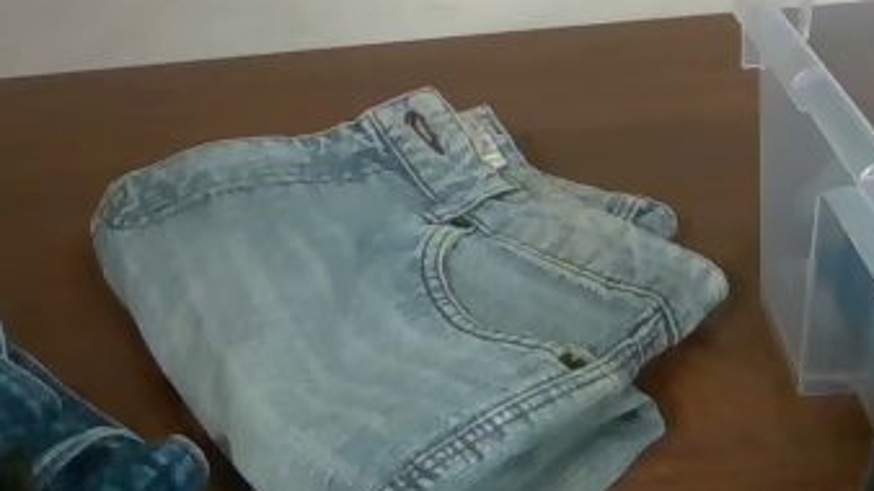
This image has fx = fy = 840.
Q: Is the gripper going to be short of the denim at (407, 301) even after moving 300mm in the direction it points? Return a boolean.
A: false
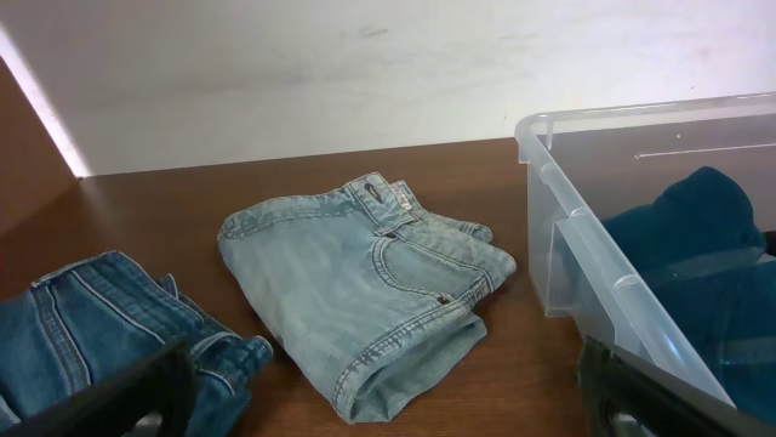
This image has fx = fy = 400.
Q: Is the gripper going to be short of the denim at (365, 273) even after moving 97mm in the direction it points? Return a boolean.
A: true
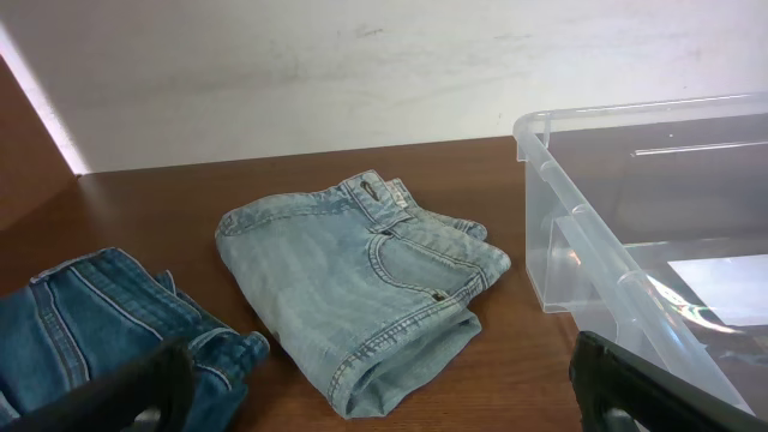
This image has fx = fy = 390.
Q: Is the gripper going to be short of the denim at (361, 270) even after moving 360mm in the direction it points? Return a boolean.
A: false
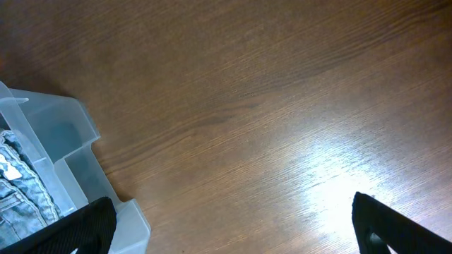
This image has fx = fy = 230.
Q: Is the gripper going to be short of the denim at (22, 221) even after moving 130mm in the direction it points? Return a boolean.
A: false
